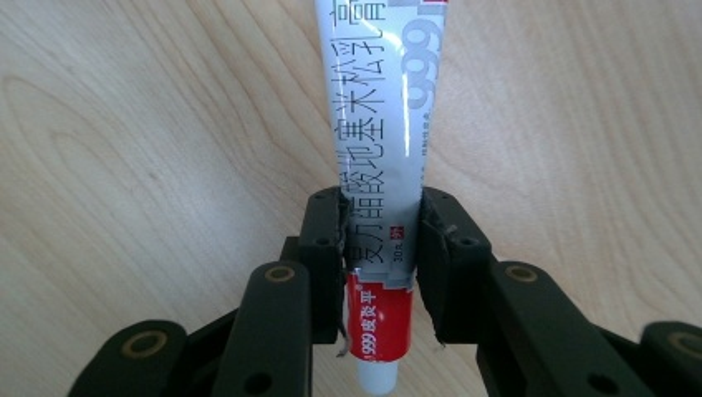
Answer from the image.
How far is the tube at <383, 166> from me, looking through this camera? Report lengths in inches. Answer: I'd say 3.4in.
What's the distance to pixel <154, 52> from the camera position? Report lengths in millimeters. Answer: About 115mm.
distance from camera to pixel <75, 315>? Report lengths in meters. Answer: Close to 0.145m.
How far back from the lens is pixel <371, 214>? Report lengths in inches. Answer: It's 3.6in away.
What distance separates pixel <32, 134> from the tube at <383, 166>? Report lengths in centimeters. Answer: My estimate is 12.4cm.
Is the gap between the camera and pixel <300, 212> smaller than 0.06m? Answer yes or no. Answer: No.
